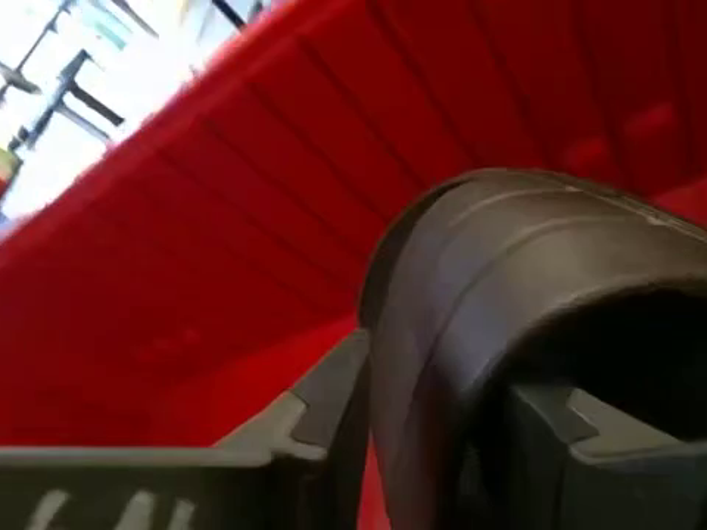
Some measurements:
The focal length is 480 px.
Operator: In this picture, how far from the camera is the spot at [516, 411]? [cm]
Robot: 7.2 cm
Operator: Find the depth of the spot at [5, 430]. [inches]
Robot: 14.9 in
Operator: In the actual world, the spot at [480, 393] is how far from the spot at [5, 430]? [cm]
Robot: 43.0 cm
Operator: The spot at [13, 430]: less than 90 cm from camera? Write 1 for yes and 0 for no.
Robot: 1
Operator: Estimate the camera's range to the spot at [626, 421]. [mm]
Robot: 63 mm
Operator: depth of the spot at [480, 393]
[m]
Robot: 0.083 m
